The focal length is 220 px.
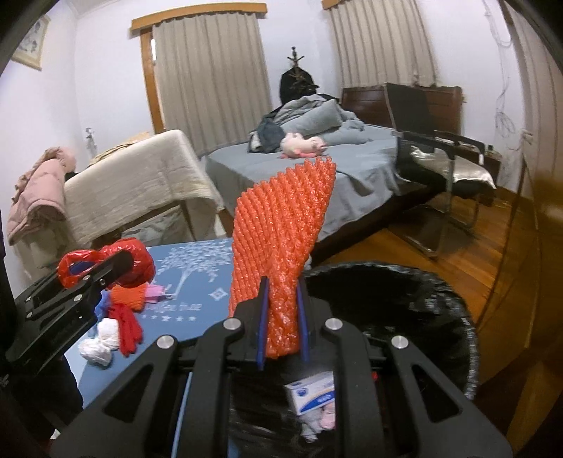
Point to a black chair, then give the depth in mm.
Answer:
(440, 141), 716 mm

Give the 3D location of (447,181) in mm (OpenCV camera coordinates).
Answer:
(759, -225, 760)

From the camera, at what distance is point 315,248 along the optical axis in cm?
104.6

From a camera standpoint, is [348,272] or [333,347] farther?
[348,272]

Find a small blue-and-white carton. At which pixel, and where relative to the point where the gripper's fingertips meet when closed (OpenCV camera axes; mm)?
[311,391], offset (47, 223, 147)

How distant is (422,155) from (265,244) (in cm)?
126.5

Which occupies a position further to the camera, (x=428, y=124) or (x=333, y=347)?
(x=428, y=124)

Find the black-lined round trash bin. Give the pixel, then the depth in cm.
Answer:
(454,310), 20.7 cm

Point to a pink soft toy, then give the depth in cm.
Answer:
(303, 144), 120.9 cm

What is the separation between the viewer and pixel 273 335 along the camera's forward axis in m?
0.100

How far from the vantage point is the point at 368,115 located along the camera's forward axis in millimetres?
2412

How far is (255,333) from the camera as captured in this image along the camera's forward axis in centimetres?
7.5

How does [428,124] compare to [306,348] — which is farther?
[428,124]

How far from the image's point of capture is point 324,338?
0.238 ft

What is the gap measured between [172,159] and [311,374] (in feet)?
2.620

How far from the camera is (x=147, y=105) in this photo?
1923 mm

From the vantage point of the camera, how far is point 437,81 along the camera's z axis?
137.0 centimetres

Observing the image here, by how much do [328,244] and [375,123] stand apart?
218.7cm

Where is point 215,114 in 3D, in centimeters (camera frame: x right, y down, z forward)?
(-84.6, -147.8, 237.3)

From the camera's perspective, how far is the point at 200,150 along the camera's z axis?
8.125ft

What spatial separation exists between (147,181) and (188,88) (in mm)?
2150
